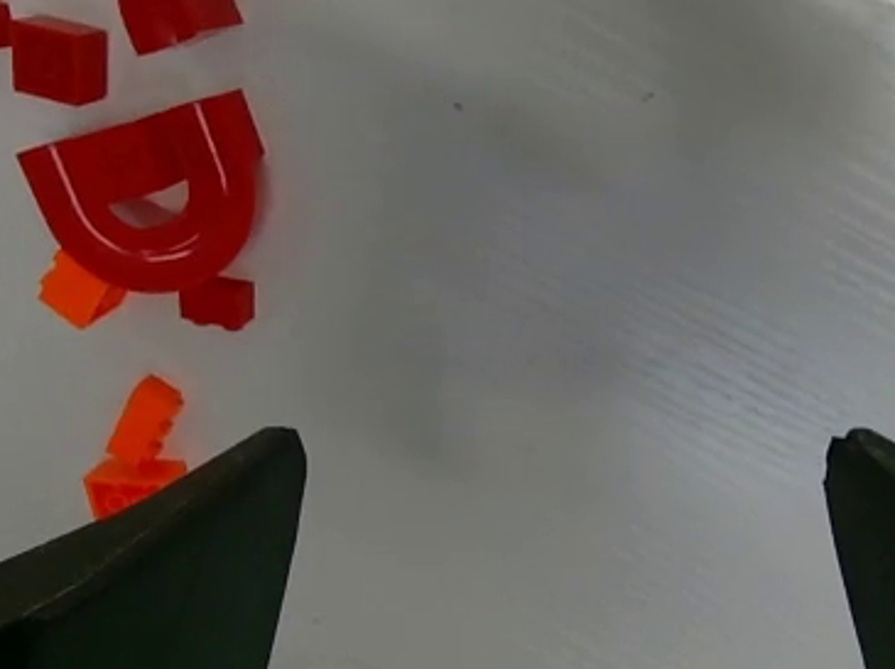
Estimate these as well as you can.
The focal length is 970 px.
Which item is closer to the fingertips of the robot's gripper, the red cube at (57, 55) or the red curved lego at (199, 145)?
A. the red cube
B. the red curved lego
B. the red curved lego
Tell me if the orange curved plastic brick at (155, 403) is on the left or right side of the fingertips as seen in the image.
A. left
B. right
A. left
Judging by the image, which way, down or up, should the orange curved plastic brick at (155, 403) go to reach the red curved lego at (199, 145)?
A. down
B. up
B. up
